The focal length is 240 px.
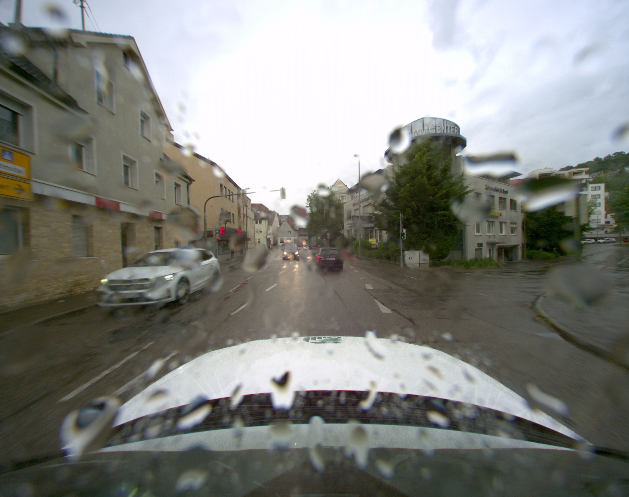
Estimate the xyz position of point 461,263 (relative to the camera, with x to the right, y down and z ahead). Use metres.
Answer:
(13.71, 1.52, 22.55)

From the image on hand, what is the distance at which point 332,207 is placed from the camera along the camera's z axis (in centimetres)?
4902

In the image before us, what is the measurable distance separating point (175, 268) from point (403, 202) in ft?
55.9

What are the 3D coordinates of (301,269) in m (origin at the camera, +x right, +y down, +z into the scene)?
(-1.12, 1.41, 14.87)

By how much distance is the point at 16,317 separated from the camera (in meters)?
5.38

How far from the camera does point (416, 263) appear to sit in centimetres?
2030

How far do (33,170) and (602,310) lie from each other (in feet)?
48.2

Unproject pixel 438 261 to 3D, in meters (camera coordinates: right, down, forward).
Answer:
(11.99, 1.40, 23.66)

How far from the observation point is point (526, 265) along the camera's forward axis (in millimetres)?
27921

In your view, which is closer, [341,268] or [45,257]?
[45,257]

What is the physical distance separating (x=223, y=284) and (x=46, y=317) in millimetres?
4970

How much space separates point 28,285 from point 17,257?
821mm

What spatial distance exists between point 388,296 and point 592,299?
6.86 m

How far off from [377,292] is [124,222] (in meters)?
11.8

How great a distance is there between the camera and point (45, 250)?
7.16 metres

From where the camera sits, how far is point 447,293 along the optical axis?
325 inches

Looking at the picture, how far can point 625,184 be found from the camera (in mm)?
9205

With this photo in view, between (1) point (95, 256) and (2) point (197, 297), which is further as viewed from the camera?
(1) point (95, 256)

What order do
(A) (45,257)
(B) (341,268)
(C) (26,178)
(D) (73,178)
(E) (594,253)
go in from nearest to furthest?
(C) (26,178) < (A) (45,257) < (D) (73,178) < (B) (341,268) < (E) (594,253)

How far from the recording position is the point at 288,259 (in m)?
24.8

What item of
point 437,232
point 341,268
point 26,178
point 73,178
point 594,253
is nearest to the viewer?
point 26,178

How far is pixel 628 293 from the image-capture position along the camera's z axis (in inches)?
360
